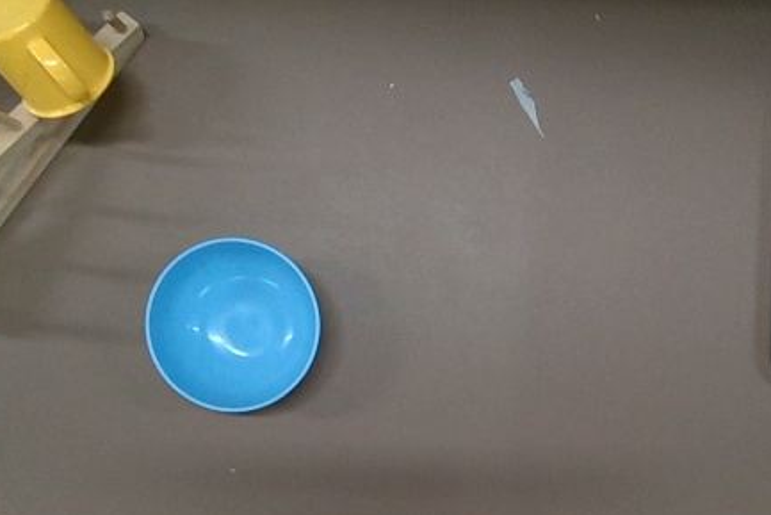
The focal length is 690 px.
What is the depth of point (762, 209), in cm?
59.3
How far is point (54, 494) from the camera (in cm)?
58.1
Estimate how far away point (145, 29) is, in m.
0.57
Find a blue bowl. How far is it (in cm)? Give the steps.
Position in the image: (230, 312)
Endpoints: (146, 326), (319, 326)
Size in the image = 319 - 146 = 173 px
True size ≈ 13.3 cm
Distance from the camera = focal length × true size / size in the image = 690 × 13.3 / 173 = 53.0 cm
